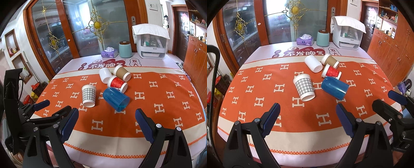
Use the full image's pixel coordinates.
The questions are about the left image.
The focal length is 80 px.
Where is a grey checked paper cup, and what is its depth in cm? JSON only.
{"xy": [89, 95], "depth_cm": 39.1}
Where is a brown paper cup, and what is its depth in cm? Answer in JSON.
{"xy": [122, 73], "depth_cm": 48.0}
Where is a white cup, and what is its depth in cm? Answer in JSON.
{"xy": [105, 75], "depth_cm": 48.4}
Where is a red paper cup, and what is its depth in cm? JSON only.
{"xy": [117, 84], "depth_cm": 41.5}
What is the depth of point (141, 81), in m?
0.478
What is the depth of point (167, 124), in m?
0.252
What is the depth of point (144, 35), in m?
0.575
